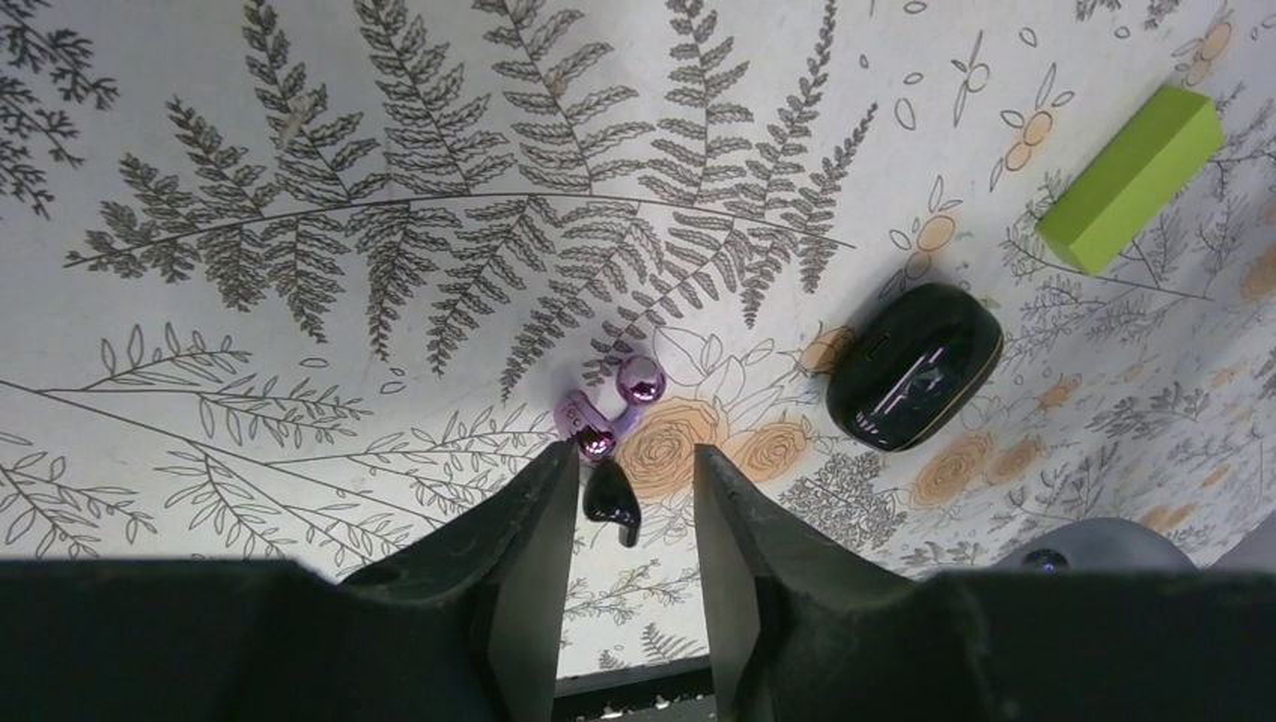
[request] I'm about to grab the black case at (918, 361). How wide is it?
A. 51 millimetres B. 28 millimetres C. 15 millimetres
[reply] A. 51 millimetres
